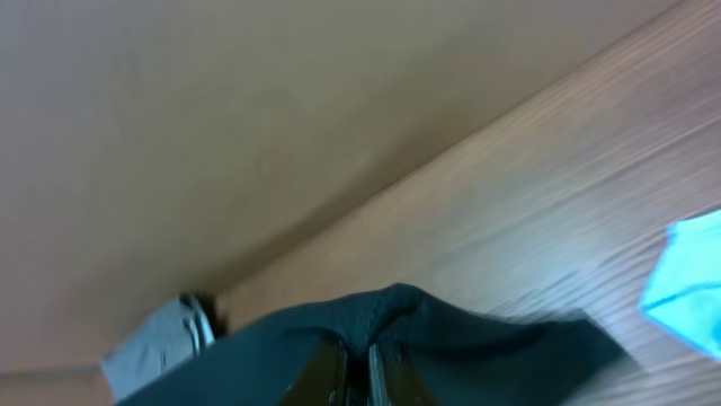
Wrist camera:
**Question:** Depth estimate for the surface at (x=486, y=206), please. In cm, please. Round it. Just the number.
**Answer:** 54

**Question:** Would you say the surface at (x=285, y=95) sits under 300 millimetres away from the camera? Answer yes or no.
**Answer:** No

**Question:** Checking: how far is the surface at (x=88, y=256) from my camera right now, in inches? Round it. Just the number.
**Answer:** 22

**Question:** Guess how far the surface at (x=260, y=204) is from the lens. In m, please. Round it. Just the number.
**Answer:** 0.58

